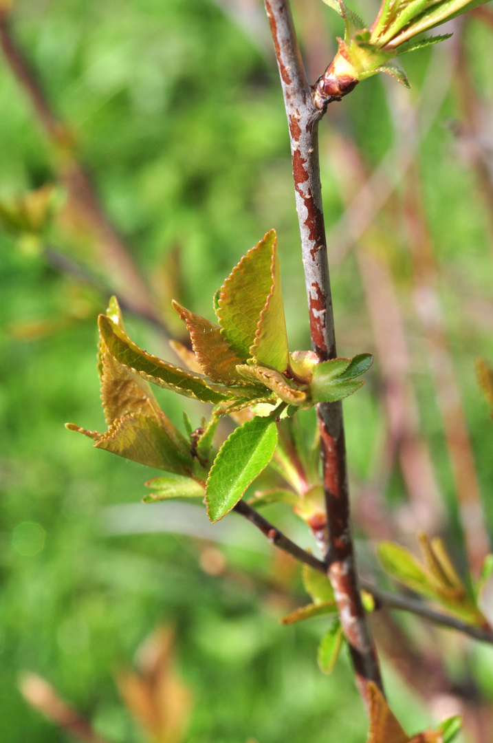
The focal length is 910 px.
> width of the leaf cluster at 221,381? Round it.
The leaf cluster at 221,381: about 5 cm.
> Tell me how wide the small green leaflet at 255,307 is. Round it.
That'd be about 1 cm.
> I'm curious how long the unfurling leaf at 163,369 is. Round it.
around 3 cm
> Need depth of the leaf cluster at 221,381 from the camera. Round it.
About 16 cm from the camera.
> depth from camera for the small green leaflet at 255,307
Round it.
That's 15 cm.
